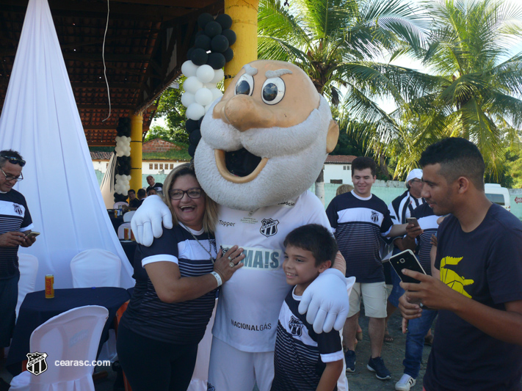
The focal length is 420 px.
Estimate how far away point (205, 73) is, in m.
5.082
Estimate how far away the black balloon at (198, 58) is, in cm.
503.1
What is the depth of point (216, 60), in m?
4.961
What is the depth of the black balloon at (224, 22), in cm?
489.8
